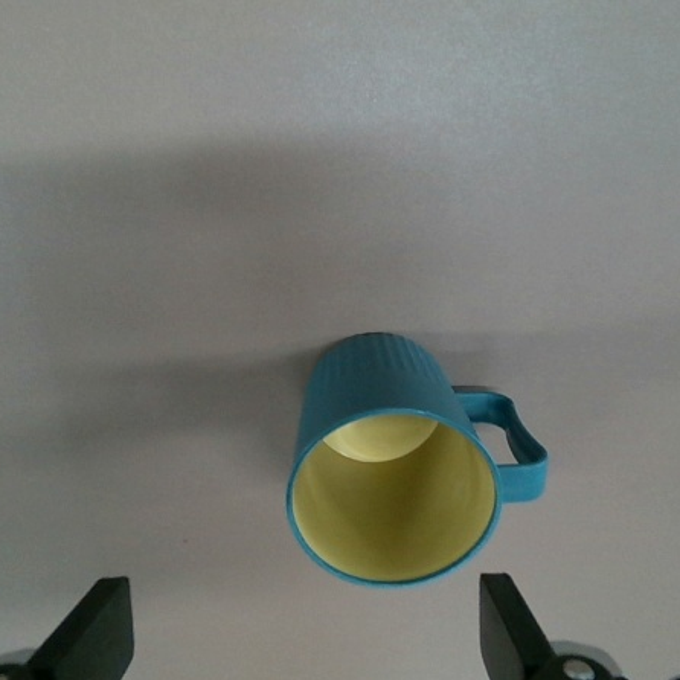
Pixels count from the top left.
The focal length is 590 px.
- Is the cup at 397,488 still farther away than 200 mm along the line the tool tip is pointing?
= No
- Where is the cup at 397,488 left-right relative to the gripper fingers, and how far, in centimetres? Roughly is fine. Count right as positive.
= 4
